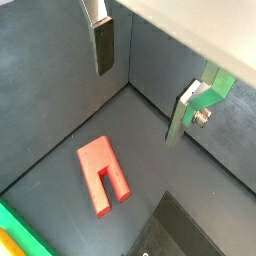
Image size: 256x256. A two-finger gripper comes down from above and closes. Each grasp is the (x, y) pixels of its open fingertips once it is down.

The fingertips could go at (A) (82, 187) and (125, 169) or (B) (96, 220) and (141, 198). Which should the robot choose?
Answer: A

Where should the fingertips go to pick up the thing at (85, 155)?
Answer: [[82, 188], [123, 162]]

